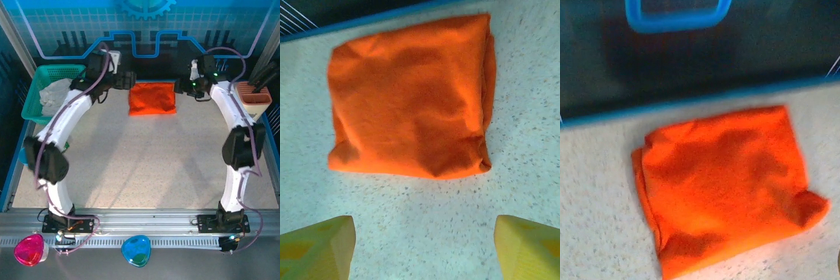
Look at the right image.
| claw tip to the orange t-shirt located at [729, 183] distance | 29.1 cm |
